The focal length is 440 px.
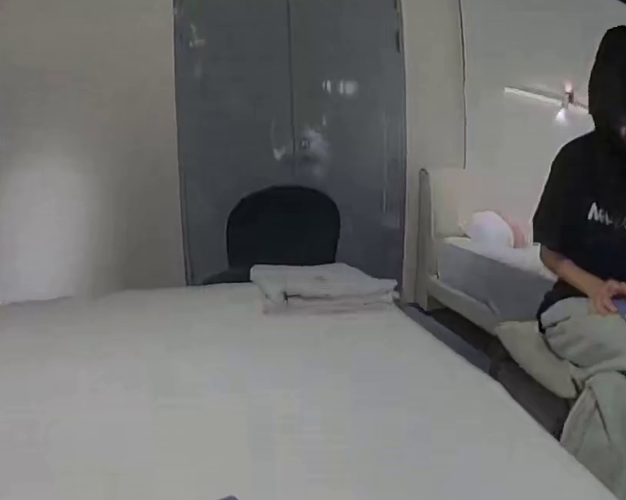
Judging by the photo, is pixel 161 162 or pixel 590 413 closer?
pixel 590 413

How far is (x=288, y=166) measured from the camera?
2.757 m

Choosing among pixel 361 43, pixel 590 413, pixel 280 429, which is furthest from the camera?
pixel 361 43

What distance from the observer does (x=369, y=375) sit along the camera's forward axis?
620mm

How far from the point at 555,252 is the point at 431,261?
1.795 meters

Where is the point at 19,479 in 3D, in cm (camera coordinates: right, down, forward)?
(-29.7, 21.6, 33.1)

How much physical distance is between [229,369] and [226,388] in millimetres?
65

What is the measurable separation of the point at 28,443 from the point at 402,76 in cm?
293.6

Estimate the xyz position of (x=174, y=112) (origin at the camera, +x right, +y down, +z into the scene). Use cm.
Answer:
(-80.3, -87.3, 257.5)

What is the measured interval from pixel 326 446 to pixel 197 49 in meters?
2.683

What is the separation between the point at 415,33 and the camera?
2804 millimetres

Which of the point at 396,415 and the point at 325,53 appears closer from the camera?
the point at 396,415

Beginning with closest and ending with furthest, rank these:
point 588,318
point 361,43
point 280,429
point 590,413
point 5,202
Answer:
point 280,429 < point 590,413 < point 588,318 < point 5,202 < point 361,43

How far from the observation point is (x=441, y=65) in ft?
9.370

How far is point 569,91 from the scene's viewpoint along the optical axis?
3025mm

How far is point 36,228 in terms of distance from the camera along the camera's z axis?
2.435 meters

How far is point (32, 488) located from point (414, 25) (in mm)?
3198

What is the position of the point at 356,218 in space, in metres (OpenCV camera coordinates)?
(0.282, -0.208, 2.877)

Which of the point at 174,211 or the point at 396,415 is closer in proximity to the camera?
the point at 396,415

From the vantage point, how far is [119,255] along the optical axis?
2.572m

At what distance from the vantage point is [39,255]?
245.4 cm

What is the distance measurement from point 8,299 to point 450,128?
3.139 meters

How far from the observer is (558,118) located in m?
3.031
